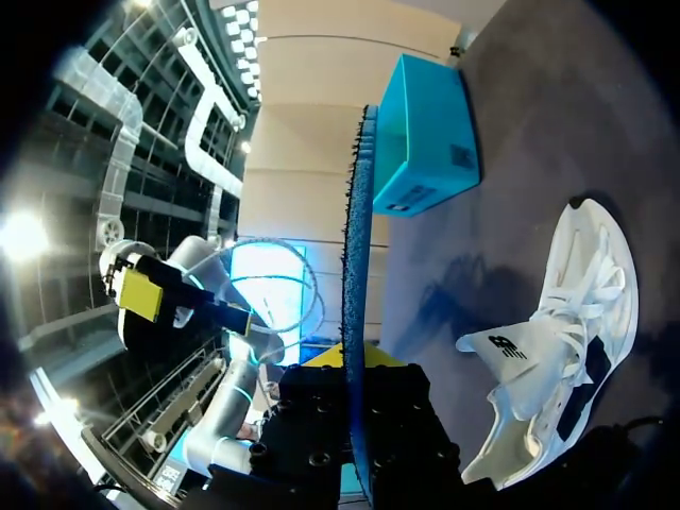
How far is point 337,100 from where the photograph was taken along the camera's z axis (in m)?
1.853

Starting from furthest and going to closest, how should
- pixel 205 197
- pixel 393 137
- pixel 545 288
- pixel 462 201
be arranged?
pixel 205 197
pixel 393 137
pixel 462 201
pixel 545 288

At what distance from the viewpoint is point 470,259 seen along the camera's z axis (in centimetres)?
36.4

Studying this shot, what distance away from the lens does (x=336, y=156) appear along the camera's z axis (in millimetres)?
1933

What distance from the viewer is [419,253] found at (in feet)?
1.953

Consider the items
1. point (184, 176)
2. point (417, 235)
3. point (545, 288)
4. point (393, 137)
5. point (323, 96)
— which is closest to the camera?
point (545, 288)

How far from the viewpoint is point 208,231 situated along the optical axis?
5.078 metres

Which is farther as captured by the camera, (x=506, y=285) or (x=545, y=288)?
(x=506, y=285)

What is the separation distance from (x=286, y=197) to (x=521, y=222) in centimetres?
194.5

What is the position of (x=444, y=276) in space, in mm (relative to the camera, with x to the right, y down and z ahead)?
(192, 33, 454)

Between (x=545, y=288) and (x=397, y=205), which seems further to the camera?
(x=397, y=205)

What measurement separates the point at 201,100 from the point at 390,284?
526.0 cm

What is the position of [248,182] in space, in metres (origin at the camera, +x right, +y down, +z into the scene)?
(-1.009, -0.748, 1.848)

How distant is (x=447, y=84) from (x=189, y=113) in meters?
5.107

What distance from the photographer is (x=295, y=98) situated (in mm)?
1775

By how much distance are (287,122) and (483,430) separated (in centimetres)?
246.8

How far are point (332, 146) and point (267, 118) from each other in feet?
2.539

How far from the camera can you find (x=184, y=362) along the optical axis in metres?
4.294

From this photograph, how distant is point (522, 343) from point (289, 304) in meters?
1.809

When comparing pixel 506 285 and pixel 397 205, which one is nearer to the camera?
pixel 506 285

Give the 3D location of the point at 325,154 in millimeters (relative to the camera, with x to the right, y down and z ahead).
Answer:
(-275, -1002, 1919)

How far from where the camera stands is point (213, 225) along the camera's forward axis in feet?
16.817

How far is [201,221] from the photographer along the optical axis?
4985 millimetres
